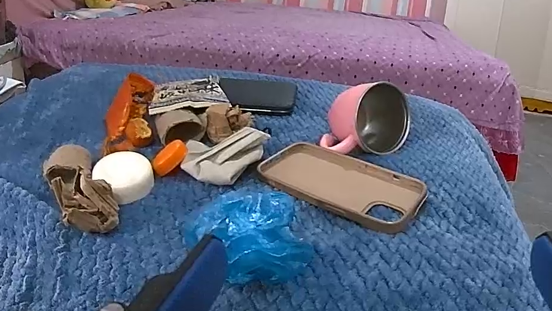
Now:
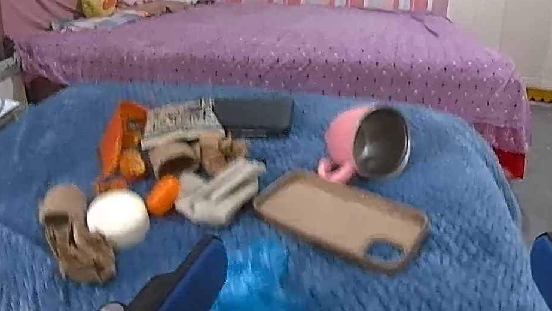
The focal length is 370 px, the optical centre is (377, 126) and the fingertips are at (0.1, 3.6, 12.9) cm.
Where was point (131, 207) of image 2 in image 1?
[137, 165]
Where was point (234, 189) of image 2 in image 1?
[239, 153]
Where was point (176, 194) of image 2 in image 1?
[182, 157]
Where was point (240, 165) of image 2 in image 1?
[246, 133]
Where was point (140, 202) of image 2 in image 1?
[146, 162]
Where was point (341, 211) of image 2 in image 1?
[342, 178]
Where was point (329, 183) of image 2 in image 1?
[331, 153]
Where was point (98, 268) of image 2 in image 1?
[102, 216]
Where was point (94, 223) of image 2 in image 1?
[100, 177]
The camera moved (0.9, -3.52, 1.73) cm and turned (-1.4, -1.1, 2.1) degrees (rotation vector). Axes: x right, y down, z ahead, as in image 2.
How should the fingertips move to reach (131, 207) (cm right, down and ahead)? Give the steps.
Match in image 1: (137, 165)
Lens distortion: too large to triangulate
Depth by eye ≈ 26.5 cm
Right of the camera ≈ -21.5 cm
Down from the camera ≈ 7.1 cm
From the fingertips = (right, down, depth) − fingertips = (-21.5, 7.1, 26.5) − (0.1, 3.6, 12.9) = (-21.6, 3.5, 13.6) cm
Between the fingers? no
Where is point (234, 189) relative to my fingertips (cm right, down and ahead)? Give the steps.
Match in image 1: (239, 153)
Lens distortion: too large to triangulate
Depth by eye ≈ 31.8 cm
Right of the camera ≈ -13.1 cm
Down from the camera ≈ 5.8 cm
From the fingertips = (right, down, depth) − fingertips = (-13.1, 5.8, 31.8) − (0.1, 3.6, 12.9) = (-13.2, 2.2, 18.9) cm
Between the fingers? no
